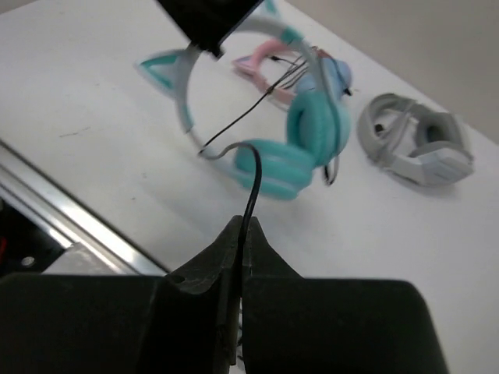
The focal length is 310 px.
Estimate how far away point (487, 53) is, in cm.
63.1
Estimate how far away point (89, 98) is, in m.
0.487
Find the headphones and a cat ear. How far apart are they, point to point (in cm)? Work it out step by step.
Headphones: at (440, 161), depth ≈ 52.6 cm
Cat ear: at (158, 68), depth ≈ 28.1 cm
Difference in the image plane ≈ 41.6 cm
Depth difference = 52.6 - 28.1 = 24.5 cm
Distance = sqrt(difference in the image plane^2 + depth difference^2) = sqrt(41.6^2 + 24.5^2) = 48.3 cm
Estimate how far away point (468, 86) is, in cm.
69.0
